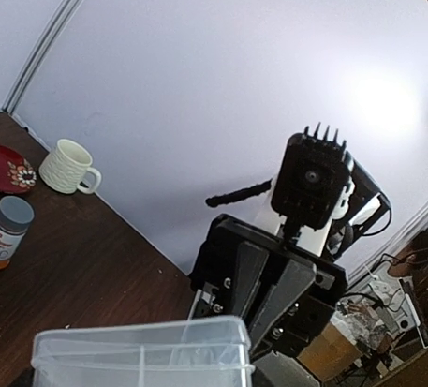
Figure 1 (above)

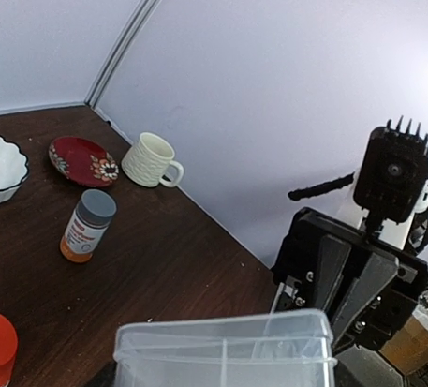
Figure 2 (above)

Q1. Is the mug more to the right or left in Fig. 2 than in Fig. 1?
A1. right

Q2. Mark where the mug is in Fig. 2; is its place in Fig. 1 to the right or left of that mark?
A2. left

